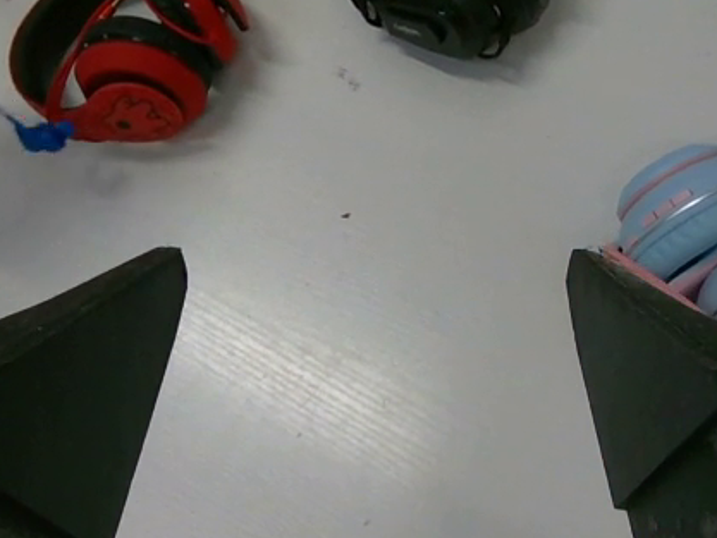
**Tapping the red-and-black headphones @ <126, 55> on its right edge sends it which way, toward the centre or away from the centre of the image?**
away from the centre

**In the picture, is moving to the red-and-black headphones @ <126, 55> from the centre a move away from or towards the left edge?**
towards

